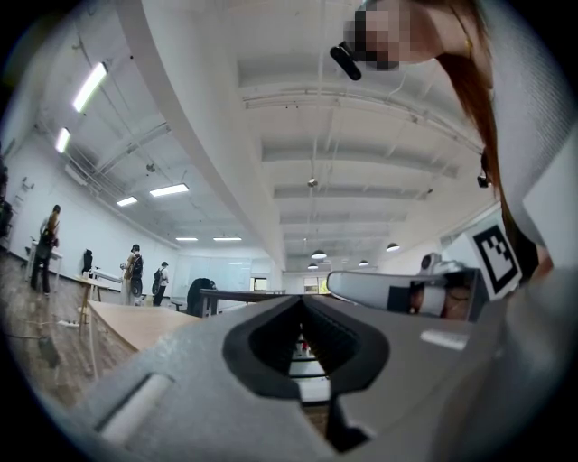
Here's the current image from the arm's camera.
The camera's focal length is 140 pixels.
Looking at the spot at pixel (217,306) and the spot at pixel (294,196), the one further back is the spot at pixel (294,196).
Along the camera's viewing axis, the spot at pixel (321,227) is 5.2 meters out.
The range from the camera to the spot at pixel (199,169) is 1.1 meters.
